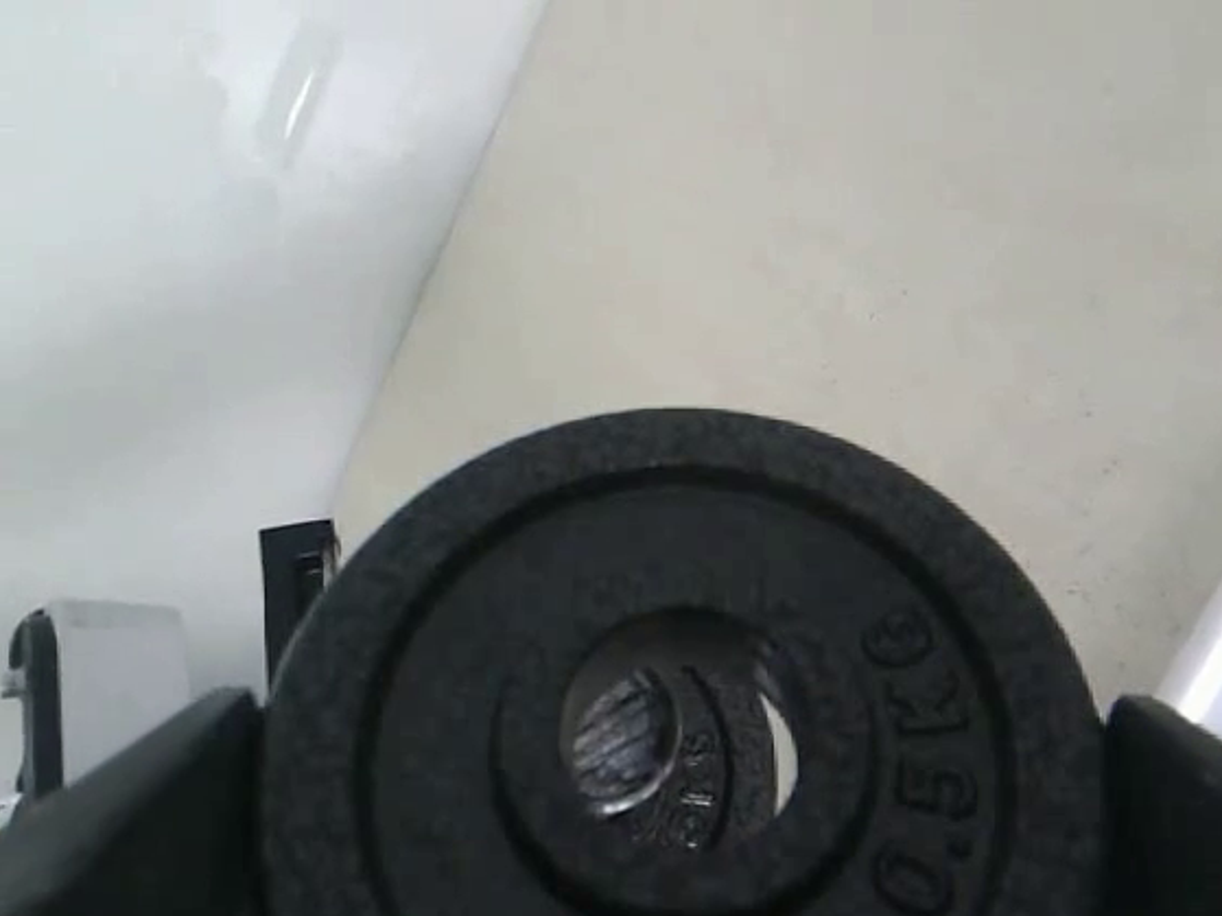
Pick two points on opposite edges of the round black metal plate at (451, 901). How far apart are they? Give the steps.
Physical span: about 6.9 cm
Edge pixels: (267, 730), (1098, 730)
Span in pixels = 1098 - 267 = 831 px
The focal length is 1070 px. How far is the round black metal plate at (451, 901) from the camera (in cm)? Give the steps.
Distance = focal length * physical span / span in pixels = 1070 * 6.9 / 831 = 8.9 cm
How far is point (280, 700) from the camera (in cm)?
8.9
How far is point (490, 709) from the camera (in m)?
0.09
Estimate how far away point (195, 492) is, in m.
0.81
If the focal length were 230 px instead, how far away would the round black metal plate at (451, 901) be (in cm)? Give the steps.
Distance = focal length * physical span / span in pixels = 230 * 6.9 / 831 = 1.9 cm
